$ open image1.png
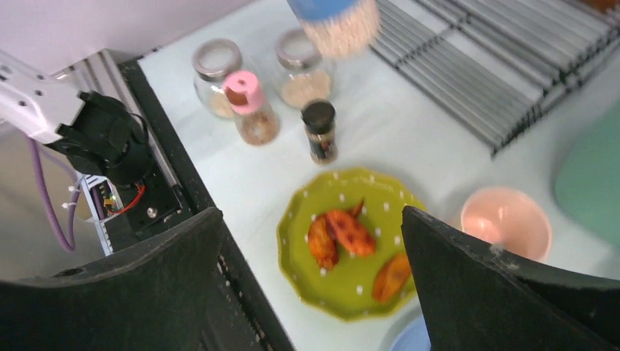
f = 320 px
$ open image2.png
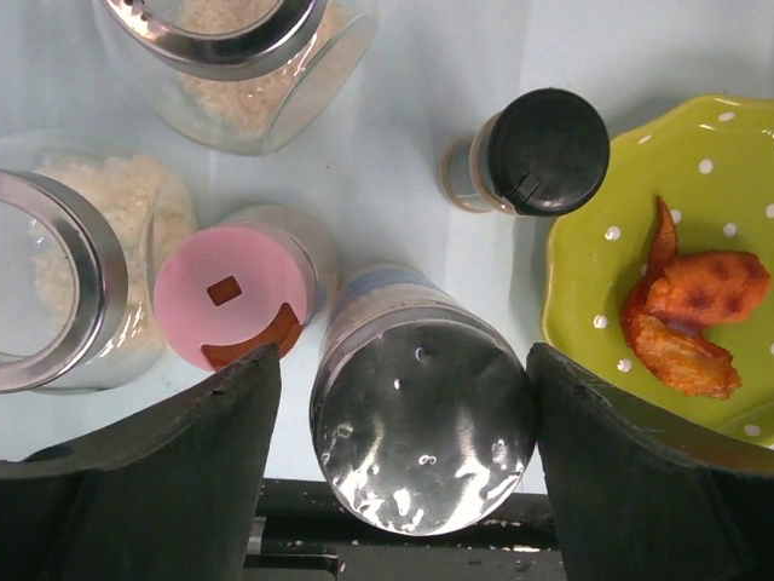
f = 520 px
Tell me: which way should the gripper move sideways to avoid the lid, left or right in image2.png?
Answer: Left
